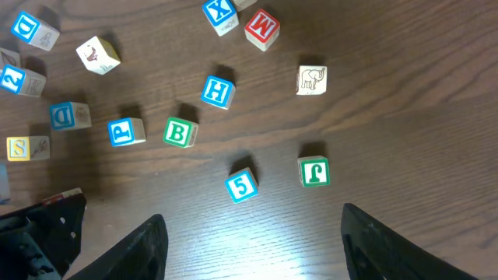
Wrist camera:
For alignment with the gripper, which side of the frame should the green-lettered block @ <180, 131> be shifted toward?
right

Is the claw currently positioned left of the blue-edged block @ <219, 92>? Answer yes or no.
no

Is advancing the gripper 30 cm enough to take its fingertips past the blue-edged block @ <219, 92>? Answer yes or no.
yes

